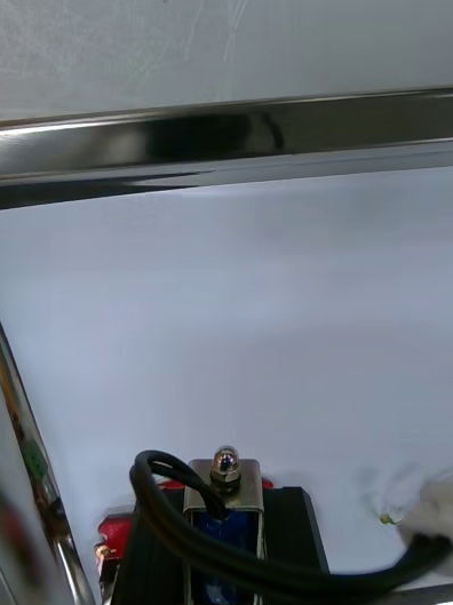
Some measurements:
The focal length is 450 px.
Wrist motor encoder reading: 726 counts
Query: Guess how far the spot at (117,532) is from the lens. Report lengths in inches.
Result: 7.0
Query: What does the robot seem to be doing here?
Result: Working over a shiny-rimmed white surface
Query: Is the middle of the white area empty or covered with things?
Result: Empty
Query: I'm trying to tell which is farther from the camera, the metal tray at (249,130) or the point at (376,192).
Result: point at (376,192)
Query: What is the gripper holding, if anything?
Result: Can't tell, its fingertips are hidden
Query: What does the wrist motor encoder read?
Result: The wrist motor encoder reads 726 counts.
